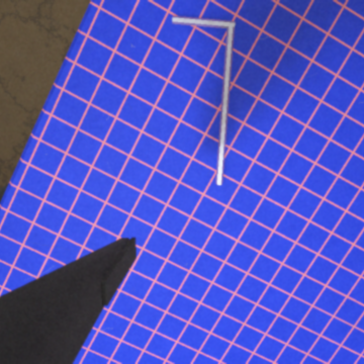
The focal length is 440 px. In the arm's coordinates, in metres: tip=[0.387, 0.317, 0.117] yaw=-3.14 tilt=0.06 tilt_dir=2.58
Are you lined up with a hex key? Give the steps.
Hex key: pixel (226, 80)
Spot straight below the gripper: (253, 191)
Offset right in the picture: about -0.015 m
Offset up in the picture: about 0.055 m
Picture right, in the arm's axes = (cos(yaw), sin(yaw)) = (cos(-3.14), sin(-3.14)) = (-1.000, -0.002)
Picture up, in the arm's axes = (-sin(yaw), cos(yaw)) = (0.002, -1.000)
Move = offset right * picture right + offset up * picture up = -0.015 * (-1.000, -0.002) + 0.055 * (0.002, -1.000) = (0.015, -0.055) m
Target = tip + move = (0.387, 0.317) + (0.015, -0.055) = (0.402, 0.262) m
Length of the move = sqrt(0.015^2 + (-0.055)^2) = 0.057 m
Lined up (within 0.02 m)? 0.057 >= 0.02, so no
